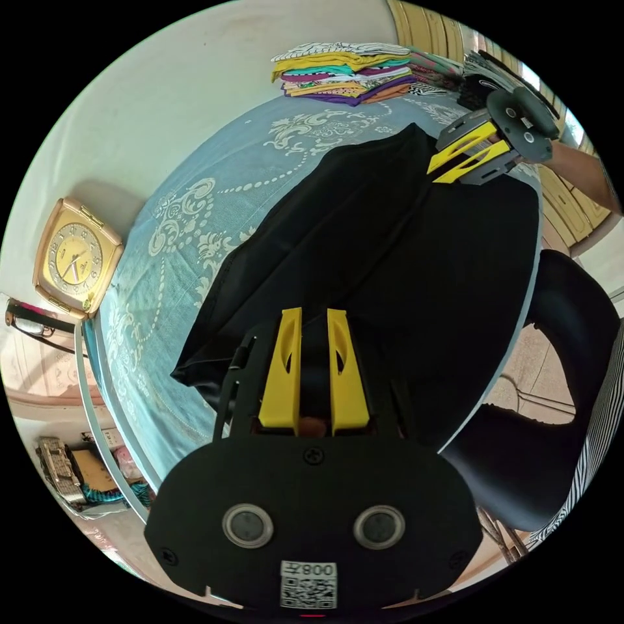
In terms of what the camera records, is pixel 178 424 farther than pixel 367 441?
Yes

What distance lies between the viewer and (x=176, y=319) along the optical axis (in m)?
0.33

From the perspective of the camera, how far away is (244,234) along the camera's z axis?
0.33 metres

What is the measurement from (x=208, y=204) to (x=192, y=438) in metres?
0.54

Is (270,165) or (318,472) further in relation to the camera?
(270,165)

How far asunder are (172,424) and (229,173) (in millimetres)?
643

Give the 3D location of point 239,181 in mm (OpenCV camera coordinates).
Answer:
(-182, -331, 373)

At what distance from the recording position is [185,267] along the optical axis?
1.149 ft

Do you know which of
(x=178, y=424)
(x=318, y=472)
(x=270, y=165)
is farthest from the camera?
(x=270, y=165)

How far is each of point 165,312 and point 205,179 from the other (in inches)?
16.10

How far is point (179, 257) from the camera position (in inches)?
14.38

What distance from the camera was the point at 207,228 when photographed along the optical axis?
36.1 centimetres

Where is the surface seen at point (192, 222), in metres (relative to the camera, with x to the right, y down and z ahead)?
(-0.311, -0.235, 0.383)

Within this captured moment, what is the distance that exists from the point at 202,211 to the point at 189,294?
0.754 feet

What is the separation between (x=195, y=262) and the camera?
0.35m

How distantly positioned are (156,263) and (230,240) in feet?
0.90

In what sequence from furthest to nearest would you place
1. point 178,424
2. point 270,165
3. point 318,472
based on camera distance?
1. point 270,165
2. point 178,424
3. point 318,472

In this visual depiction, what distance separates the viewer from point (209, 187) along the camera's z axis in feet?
1.32

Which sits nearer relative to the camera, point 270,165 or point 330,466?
point 330,466

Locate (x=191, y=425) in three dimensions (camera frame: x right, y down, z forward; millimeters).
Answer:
(-238, 220, 269)

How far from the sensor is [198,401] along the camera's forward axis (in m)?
0.28

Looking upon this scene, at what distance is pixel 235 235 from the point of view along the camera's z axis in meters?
0.33

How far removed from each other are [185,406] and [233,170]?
59.4 cm
